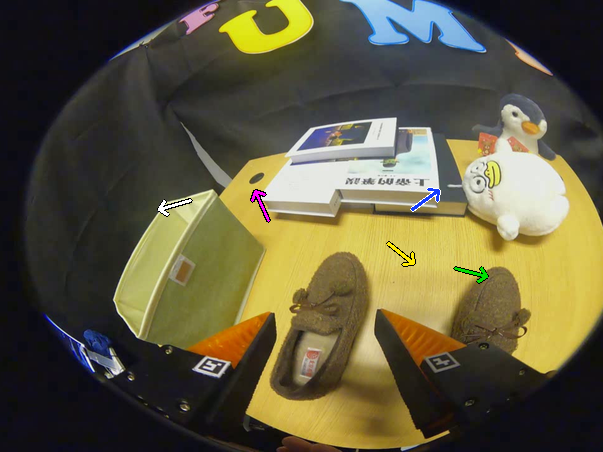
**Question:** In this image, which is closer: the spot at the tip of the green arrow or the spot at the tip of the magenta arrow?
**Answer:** the spot at the tip of the green arrow

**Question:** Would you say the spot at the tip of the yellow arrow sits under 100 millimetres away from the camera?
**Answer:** no

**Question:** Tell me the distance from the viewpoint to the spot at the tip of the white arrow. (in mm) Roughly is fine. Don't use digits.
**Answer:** eight hundred nine millimetres

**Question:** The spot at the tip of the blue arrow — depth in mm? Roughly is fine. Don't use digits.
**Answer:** two hundred forty-four millimetres

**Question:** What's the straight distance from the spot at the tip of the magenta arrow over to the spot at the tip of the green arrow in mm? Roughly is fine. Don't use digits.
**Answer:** five hundred ninety millimetres

